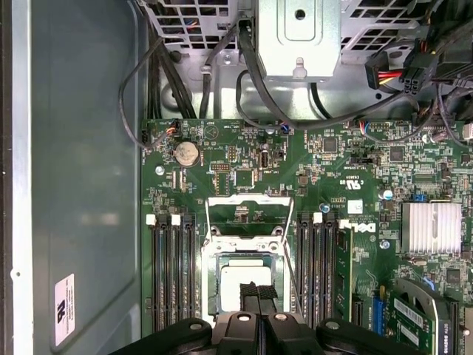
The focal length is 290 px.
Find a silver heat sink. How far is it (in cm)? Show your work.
Position in the image: (432, 225)
Edges: (431, 203), (431, 254)
Size in the image = 254 − 203 = 51 px
Real size ≈ 4.3 cm
Distance = focal length × real size ÷ size in the image = 290 × 4.3 ÷ 51 = 24.5 cm
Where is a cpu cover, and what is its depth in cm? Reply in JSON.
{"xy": [247, 197], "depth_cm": 24.8}
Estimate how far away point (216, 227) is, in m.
0.251
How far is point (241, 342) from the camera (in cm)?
9.1
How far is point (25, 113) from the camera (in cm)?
10.4
